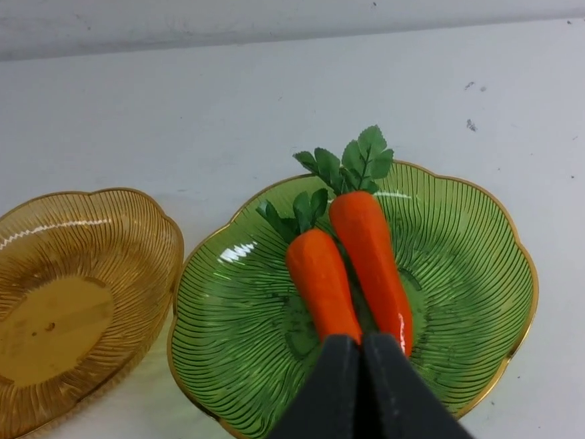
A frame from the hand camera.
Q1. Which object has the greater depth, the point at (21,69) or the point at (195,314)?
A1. The point at (21,69)

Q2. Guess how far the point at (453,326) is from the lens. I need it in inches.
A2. 16.0 in

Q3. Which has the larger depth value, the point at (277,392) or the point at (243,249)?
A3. The point at (243,249)

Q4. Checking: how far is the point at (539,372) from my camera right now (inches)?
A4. 14.6 in

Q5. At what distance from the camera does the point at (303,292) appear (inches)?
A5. 16.9 in

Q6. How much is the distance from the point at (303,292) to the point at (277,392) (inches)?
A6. 2.8 in

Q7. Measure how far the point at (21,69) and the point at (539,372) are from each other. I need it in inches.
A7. 33.4 in

